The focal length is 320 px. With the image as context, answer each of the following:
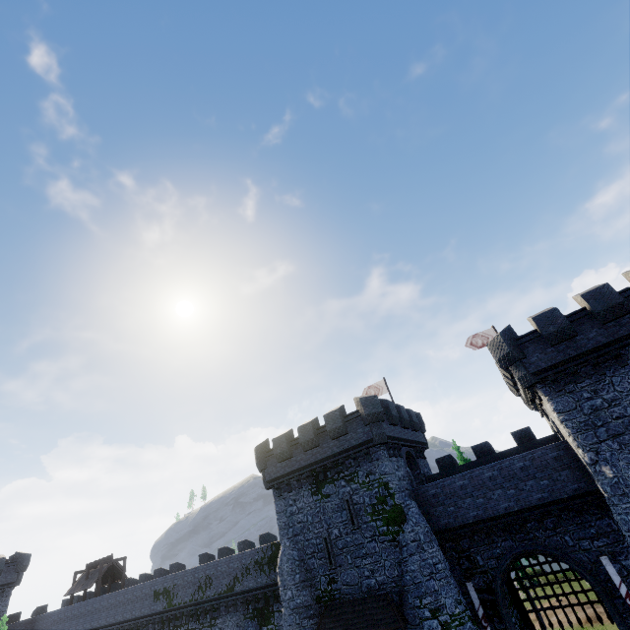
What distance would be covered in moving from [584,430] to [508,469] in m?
5.18

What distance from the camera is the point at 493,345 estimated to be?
1916cm

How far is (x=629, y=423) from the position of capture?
15086mm

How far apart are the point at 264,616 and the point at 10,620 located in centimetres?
4307

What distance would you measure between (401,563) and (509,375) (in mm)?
13067

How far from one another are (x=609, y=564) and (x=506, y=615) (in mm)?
6079

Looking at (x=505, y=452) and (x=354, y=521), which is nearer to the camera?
(x=354, y=521)

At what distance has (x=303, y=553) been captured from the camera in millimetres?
21484

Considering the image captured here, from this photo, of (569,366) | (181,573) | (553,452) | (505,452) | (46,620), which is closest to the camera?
(569,366)

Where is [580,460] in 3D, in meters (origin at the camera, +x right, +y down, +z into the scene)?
(14.82, 8.11, 17.59)

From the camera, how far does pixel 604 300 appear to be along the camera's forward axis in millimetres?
16500

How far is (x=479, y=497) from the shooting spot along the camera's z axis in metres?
19.5

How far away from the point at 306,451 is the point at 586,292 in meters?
20.2

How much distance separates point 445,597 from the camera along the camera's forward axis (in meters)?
16.5

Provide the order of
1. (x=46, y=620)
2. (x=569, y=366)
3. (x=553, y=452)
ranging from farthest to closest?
(x=46, y=620) > (x=553, y=452) > (x=569, y=366)

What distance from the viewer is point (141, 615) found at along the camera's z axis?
30578mm

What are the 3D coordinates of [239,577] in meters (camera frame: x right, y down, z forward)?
(-6.29, 21.93, 26.33)

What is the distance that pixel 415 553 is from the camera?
58.5 feet

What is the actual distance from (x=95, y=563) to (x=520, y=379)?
5390 centimetres

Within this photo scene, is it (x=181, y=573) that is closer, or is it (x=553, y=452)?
(x=553, y=452)

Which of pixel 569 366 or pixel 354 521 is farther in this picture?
pixel 354 521

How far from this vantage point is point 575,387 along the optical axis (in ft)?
54.7

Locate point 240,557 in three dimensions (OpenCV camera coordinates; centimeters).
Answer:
(-636, 2075, 2694)
